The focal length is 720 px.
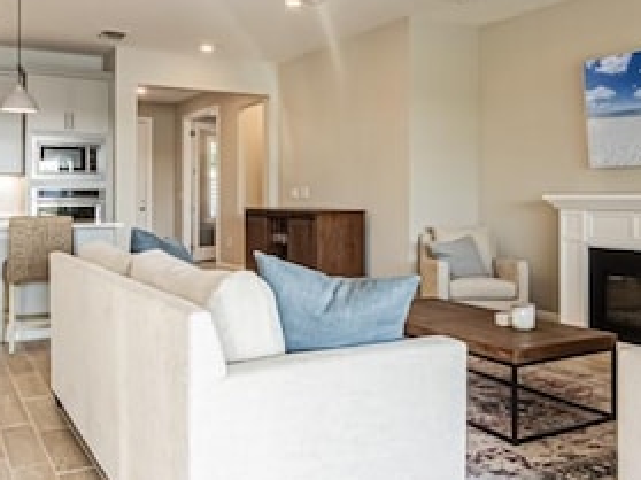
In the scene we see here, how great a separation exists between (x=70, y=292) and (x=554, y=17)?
166 inches

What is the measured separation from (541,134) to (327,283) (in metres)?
3.99

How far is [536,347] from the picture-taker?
3.08 meters

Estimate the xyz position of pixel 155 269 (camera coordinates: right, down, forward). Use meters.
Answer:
(-0.62, 0.11, 2.78)

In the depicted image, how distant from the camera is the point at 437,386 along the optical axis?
231cm

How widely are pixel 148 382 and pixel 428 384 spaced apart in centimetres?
86

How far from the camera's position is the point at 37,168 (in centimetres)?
734

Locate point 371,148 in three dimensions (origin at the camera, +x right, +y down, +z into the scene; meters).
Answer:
(0.49, -0.86, 6.60)

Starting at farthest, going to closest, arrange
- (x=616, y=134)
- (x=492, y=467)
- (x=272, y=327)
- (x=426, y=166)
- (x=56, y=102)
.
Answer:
(x=56, y=102)
(x=426, y=166)
(x=616, y=134)
(x=492, y=467)
(x=272, y=327)

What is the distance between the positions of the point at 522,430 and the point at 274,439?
68.5 inches

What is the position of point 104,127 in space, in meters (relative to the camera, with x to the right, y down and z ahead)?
(-2.19, -1.17, 7.50)

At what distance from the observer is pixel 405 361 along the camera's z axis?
2243 mm

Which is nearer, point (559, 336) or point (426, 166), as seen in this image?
point (559, 336)

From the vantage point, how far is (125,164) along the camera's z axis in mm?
7548

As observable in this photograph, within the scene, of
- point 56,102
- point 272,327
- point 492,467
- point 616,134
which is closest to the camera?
point 272,327

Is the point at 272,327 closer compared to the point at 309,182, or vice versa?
the point at 272,327

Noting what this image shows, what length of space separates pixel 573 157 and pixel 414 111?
1393 mm

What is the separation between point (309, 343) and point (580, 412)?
2008 millimetres

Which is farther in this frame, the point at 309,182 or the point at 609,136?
the point at 309,182

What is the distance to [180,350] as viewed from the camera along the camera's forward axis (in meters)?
1.96

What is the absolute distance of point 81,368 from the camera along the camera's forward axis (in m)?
3.21

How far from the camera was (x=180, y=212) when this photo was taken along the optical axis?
36.8 feet

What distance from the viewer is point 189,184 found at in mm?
11085
